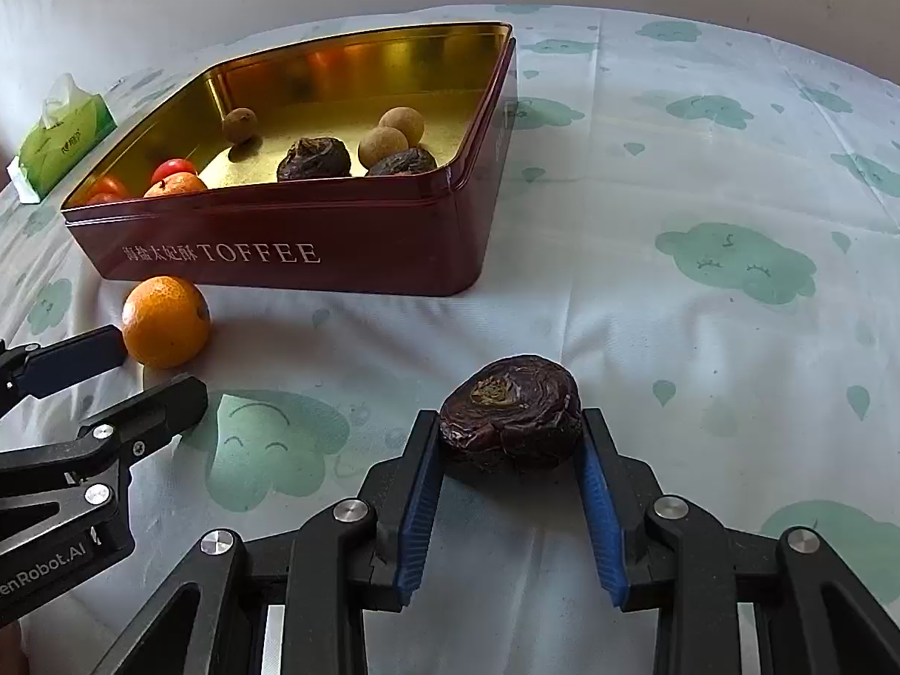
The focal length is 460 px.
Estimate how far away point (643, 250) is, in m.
0.18
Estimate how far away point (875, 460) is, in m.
0.11
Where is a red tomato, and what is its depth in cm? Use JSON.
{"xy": [168, 167], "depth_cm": 20.2}
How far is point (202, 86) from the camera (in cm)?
25.6
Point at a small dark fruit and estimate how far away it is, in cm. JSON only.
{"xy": [414, 160], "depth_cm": 17.8}
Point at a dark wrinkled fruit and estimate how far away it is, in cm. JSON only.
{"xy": [517, 414], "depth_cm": 10.7}
